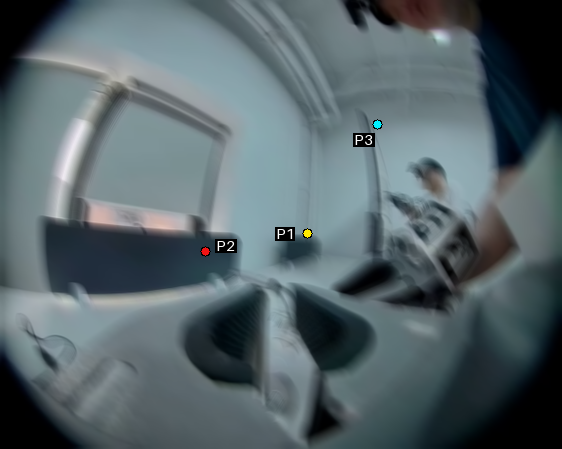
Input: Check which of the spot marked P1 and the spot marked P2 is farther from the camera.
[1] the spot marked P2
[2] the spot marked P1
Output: [2] the spot marked P1
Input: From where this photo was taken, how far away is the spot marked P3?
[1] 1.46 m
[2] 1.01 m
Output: [1] 1.46 m
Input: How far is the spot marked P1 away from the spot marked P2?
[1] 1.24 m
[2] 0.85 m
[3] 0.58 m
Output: [1] 1.24 m
